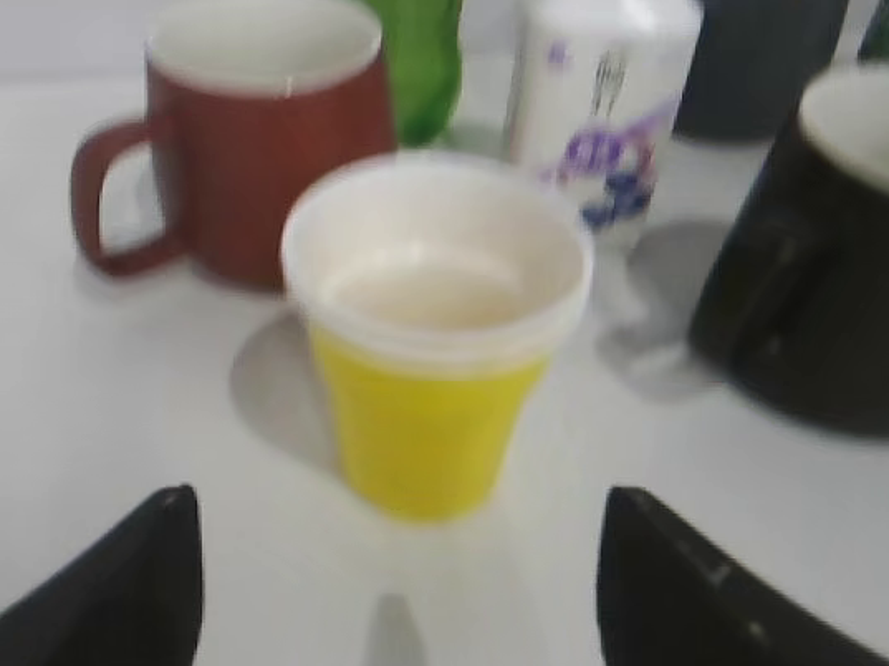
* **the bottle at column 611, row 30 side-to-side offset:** 7 cm to the right
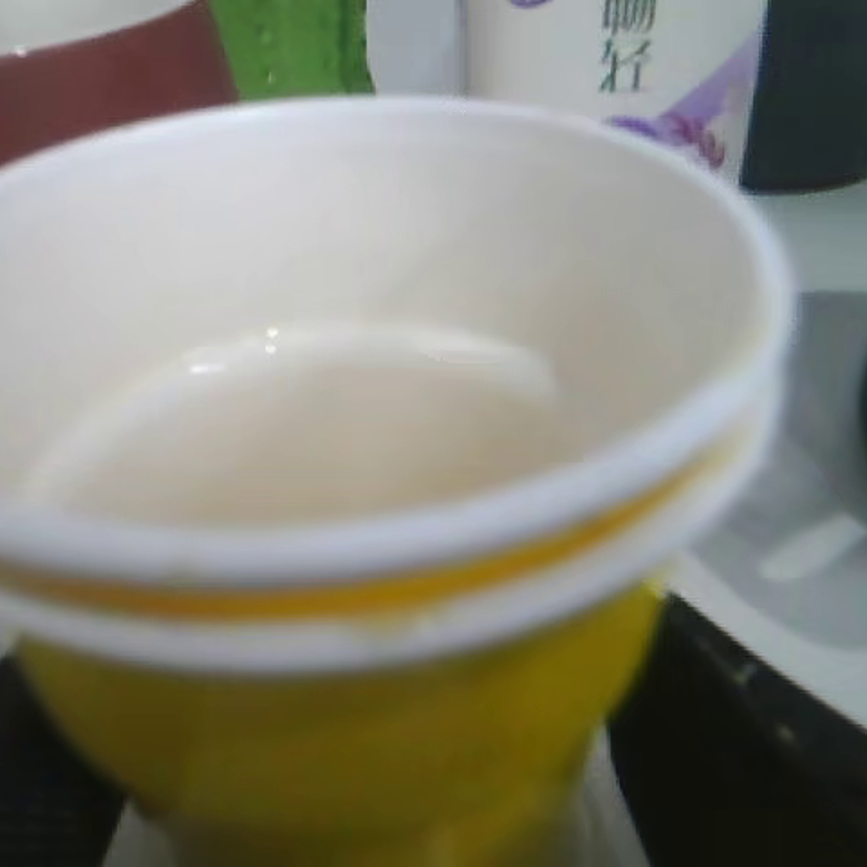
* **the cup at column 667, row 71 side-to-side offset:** 5 cm to the right
